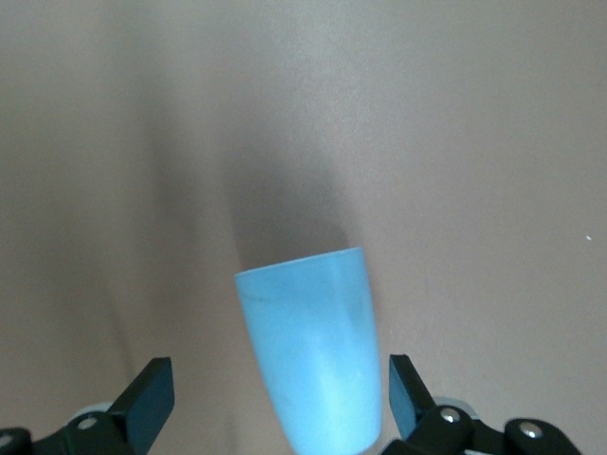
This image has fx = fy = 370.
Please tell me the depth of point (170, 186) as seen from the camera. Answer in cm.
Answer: 26.8cm
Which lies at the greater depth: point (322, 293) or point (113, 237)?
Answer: point (113, 237)
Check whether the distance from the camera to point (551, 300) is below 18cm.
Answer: no
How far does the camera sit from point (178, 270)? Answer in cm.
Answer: 26.2cm
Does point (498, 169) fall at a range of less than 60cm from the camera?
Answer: yes
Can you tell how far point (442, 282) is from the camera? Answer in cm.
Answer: 24.0cm
